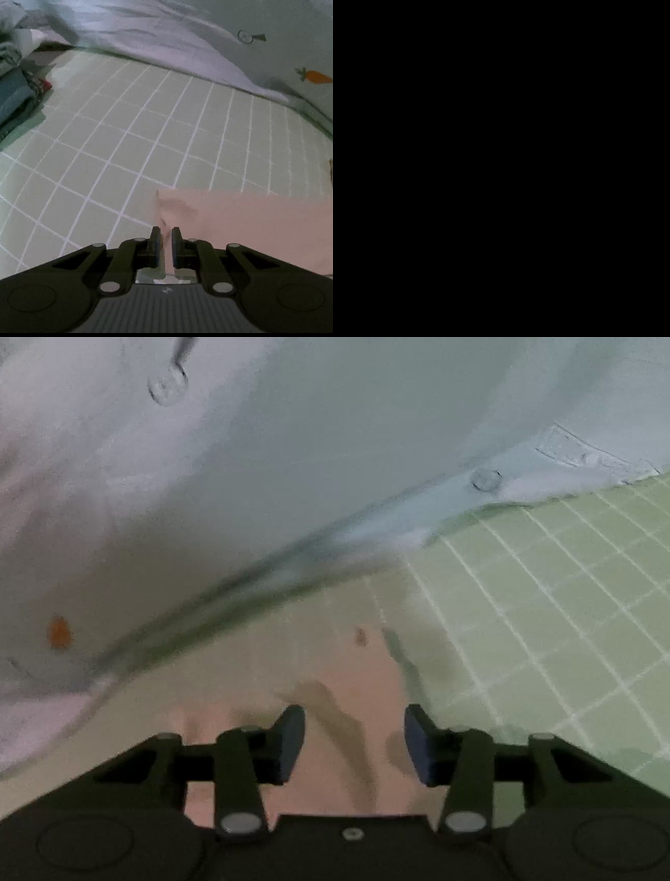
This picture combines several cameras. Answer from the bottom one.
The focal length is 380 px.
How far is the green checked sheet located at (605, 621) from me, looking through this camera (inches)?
approximately 7.8in
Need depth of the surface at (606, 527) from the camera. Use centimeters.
approximately 24.6cm
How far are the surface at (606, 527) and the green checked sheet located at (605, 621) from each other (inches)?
approximately 3.9in
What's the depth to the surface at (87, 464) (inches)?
approximately 8.8in
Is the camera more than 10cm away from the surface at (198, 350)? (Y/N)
Y
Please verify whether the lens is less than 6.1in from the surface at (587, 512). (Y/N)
N
